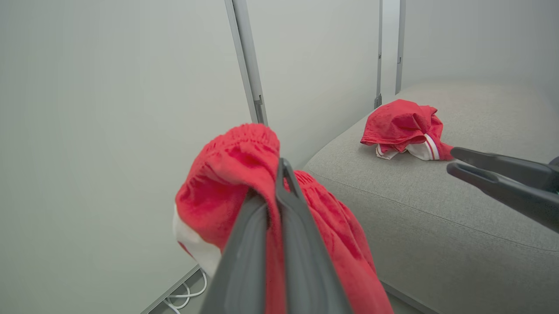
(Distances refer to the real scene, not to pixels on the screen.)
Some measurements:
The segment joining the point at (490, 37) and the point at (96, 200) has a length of 156.6 centimeters.
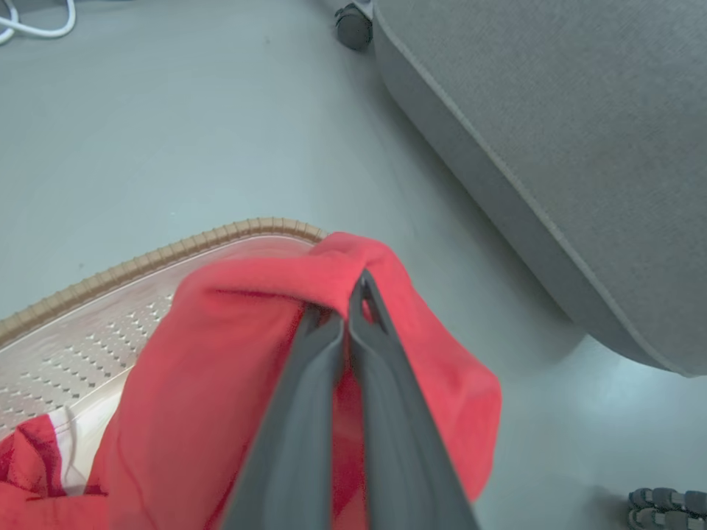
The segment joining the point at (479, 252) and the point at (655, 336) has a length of 20.6 centimeters.
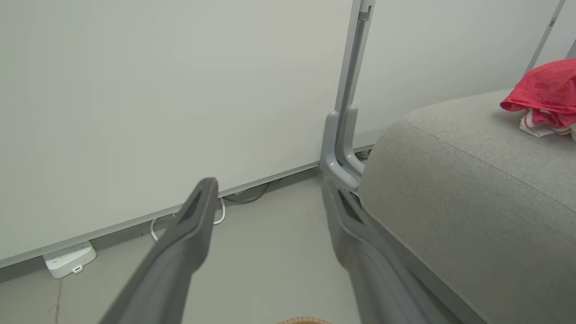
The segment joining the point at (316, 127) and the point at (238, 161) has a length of 23.9 centimeters.
